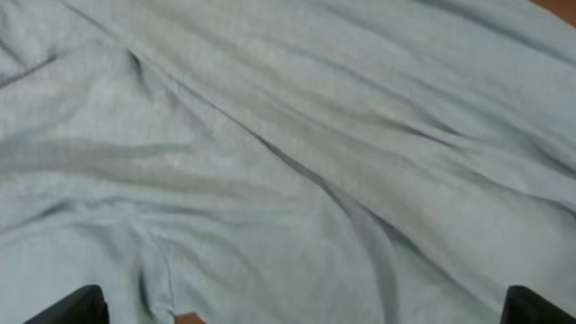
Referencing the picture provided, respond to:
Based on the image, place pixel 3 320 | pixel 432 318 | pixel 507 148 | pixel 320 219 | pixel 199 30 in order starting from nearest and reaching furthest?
1. pixel 3 320
2. pixel 199 30
3. pixel 320 219
4. pixel 432 318
5. pixel 507 148

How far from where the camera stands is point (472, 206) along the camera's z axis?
1.252ft

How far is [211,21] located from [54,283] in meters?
0.171

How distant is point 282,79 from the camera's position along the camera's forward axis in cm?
32.6

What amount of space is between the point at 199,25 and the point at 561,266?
34.3 cm

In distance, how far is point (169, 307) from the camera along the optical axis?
0.987 ft

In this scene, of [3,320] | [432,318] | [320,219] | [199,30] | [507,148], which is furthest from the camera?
[507,148]

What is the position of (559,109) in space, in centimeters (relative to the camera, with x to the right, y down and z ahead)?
(22.9, -4.4, 41.7)

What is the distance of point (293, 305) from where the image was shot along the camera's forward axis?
0.329 meters

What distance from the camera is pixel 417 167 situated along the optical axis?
364 millimetres

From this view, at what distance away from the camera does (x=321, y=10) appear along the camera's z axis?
0.335m

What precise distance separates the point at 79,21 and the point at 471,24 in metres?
0.277

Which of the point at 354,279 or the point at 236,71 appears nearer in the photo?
the point at 236,71

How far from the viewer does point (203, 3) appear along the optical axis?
30.7 cm

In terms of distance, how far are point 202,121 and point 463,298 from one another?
9.09 inches

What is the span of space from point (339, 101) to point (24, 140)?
0.616 ft

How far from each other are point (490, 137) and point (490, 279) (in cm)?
10.8

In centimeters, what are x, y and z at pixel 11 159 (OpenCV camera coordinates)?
(-14.3, -0.2, 27.1)

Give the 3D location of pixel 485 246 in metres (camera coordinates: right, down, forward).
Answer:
(0.150, 0.064, 0.386)

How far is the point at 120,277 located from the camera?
0.290 metres

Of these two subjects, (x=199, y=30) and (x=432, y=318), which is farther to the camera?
(x=432, y=318)

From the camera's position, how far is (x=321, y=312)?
13.21 inches

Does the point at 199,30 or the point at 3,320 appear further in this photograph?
the point at 199,30
